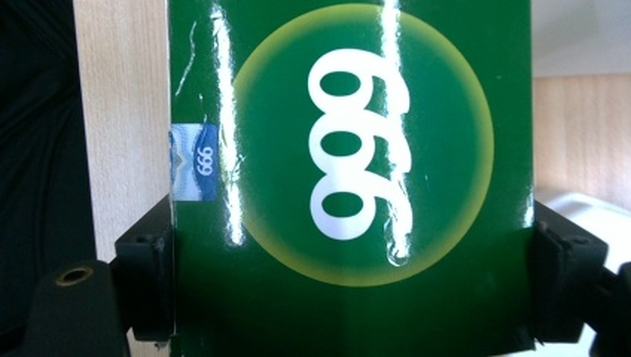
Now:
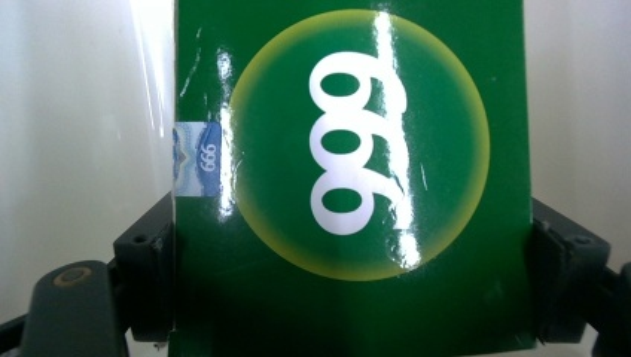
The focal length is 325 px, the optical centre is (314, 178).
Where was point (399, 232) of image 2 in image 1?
moved
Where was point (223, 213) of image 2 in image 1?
moved
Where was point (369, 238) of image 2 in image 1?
moved
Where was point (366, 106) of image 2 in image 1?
moved
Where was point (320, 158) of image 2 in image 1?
moved
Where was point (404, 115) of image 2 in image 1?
moved
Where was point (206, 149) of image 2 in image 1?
moved
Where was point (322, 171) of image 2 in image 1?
moved
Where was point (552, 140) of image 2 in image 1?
out of view
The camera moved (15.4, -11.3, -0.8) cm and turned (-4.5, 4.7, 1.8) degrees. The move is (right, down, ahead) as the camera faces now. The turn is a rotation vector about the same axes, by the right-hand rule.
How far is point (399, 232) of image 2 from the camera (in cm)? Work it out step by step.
In image 1: it moved, so can't triangulate
Estimated depth ≈ 5.9 cm
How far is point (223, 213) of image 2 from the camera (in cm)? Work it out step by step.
In image 1: it moved, so can't triangulate
Estimated depth ≈ 5.9 cm
